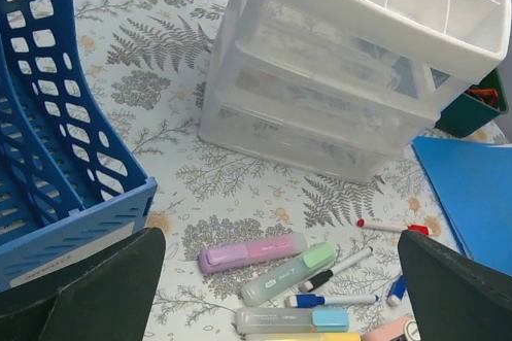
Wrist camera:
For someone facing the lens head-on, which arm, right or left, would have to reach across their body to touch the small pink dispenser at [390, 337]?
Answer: Right.
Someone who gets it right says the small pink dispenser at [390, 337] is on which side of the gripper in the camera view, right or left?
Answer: Right.
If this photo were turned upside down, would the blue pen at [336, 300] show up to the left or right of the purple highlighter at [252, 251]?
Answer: Left.
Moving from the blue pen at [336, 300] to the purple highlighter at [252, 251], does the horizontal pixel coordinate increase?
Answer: No.
